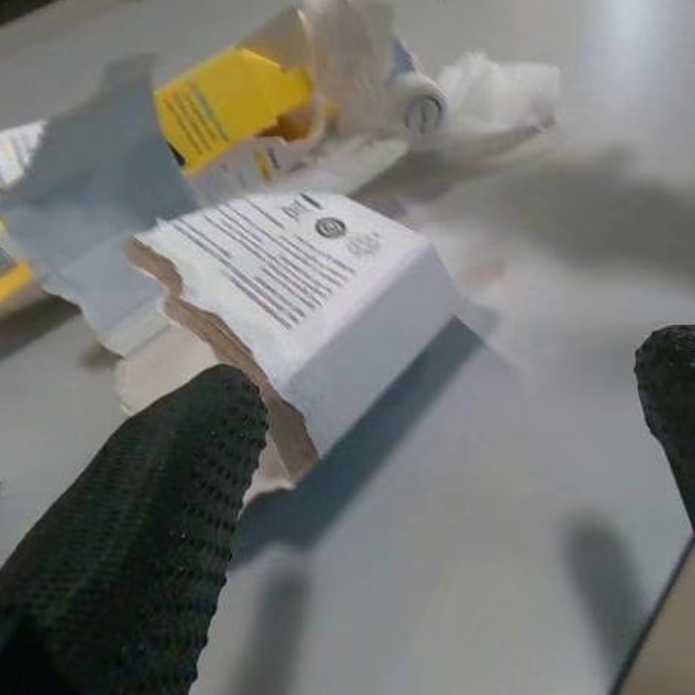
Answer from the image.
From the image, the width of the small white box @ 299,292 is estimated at 7.5 cm.
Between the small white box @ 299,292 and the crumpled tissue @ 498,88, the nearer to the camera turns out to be the small white box.
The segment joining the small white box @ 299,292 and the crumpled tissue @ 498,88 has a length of 18.9 cm.
